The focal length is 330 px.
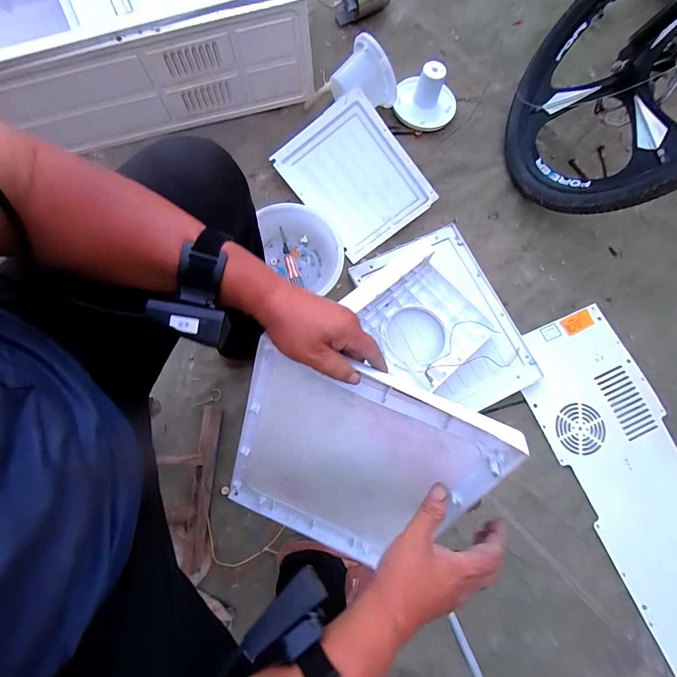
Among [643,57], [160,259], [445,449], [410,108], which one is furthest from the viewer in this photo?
[410,108]

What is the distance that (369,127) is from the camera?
867 mm

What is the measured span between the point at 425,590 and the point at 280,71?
1.11 m

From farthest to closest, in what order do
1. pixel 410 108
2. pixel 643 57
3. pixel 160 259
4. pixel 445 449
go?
pixel 410 108 → pixel 643 57 → pixel 445 449 → pixel 160 259

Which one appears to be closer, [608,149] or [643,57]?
[643,57]

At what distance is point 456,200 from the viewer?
0.90m

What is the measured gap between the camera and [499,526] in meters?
0.34

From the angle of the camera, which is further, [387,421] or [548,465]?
[548,465]

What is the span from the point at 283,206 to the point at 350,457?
60.7 centimetres

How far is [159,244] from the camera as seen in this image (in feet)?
0.93

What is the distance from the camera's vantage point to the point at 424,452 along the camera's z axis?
399 millimetres

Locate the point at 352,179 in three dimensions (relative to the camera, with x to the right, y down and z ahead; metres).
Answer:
(0.038, -0.422, 0.880)

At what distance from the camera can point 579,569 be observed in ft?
2.31

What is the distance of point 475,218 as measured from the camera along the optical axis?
877 mm

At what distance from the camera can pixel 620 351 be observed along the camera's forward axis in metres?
0.80

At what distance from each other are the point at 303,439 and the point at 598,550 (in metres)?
0.72

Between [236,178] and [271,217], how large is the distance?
390mm

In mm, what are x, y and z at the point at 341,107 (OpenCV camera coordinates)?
(9, -590, 847)

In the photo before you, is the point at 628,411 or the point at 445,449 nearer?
the point at 445,449

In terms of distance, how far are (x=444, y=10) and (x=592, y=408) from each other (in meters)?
1.21

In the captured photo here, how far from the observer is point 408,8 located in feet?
3.30

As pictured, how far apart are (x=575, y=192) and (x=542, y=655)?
0.97m

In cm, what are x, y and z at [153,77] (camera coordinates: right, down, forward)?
(-44.6, -63.1, 80.1)
